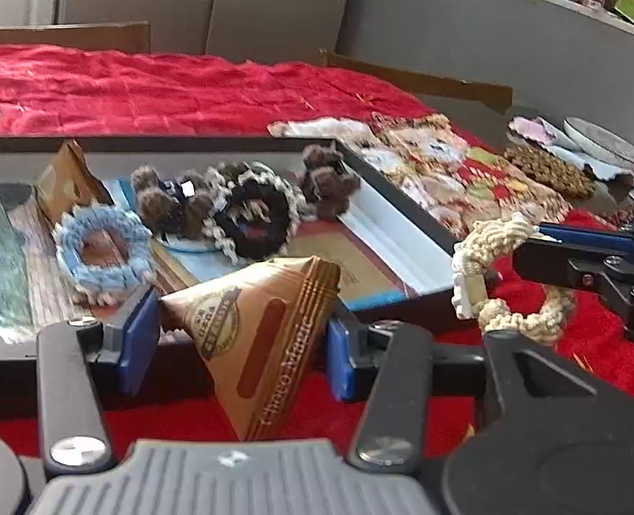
Please report the distance between the lens and the spot at pixel 73,358. Answer: around 8.6 centimetres
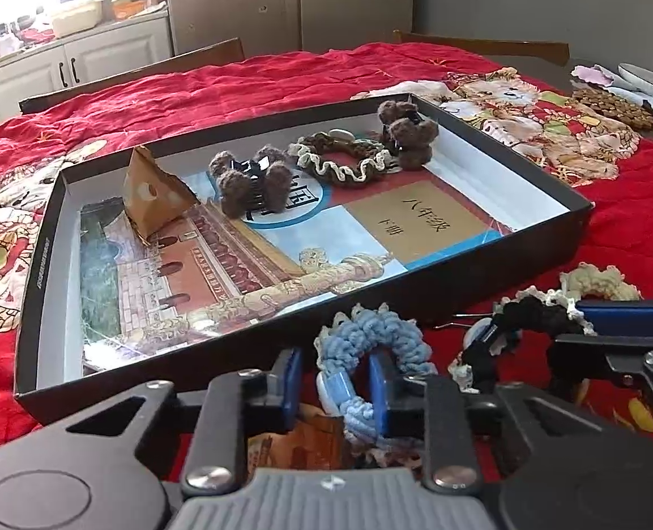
Please report the distance between the lens and the spot at pixel 498,188. Answer: around 28.7 centimetres
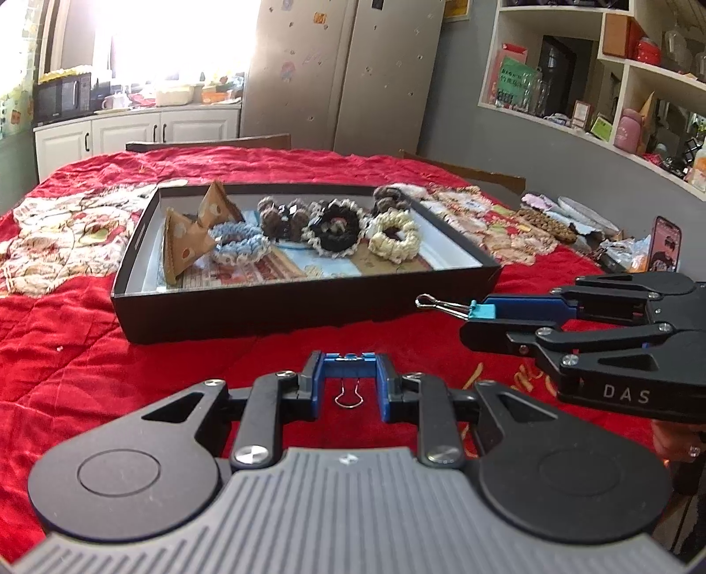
Please report the distance between the lens and the spot at pixel 430,297. Answer: around 26.2 centimetres
